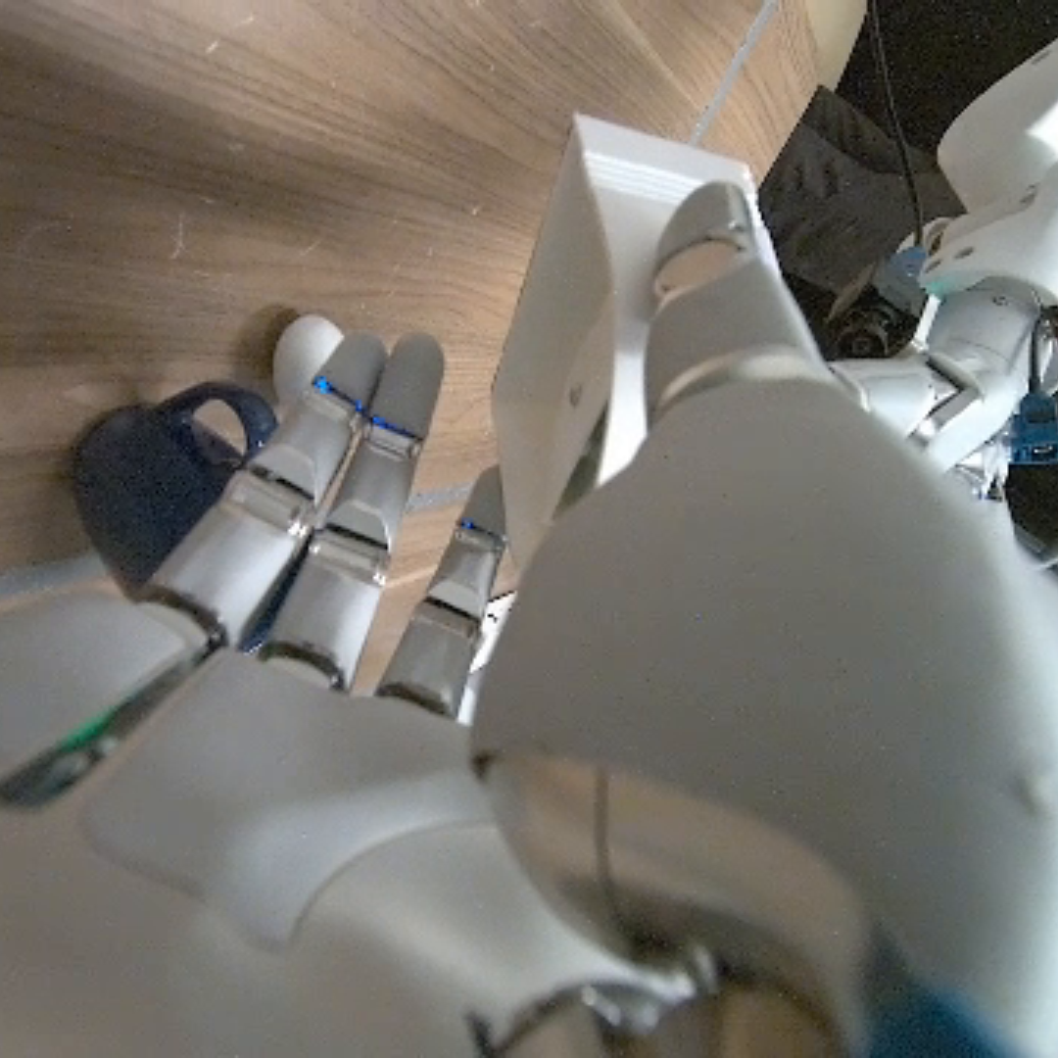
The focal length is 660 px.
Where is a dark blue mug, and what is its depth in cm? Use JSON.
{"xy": [163, 483], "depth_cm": 28.8}
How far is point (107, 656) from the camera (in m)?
0.071
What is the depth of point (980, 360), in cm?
25.9
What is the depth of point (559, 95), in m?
0.422
